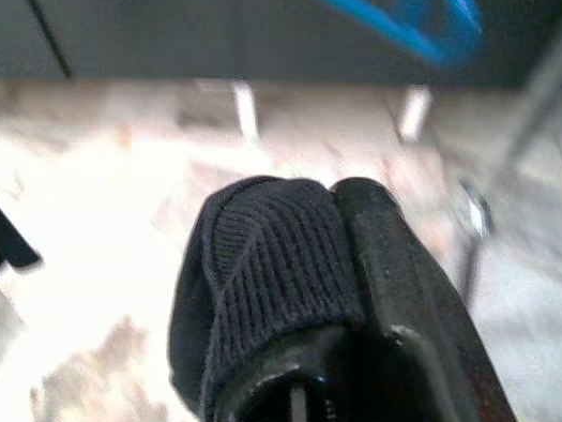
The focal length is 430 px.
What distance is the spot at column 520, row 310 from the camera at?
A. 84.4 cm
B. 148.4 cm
A.
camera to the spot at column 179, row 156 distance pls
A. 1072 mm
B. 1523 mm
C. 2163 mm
A.
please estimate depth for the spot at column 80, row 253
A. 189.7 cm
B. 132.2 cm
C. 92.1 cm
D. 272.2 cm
C.
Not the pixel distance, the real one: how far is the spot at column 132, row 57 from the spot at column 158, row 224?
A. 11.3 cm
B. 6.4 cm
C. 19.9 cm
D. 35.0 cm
D.
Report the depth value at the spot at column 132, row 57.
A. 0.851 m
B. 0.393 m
A.
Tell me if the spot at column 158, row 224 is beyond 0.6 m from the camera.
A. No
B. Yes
B.
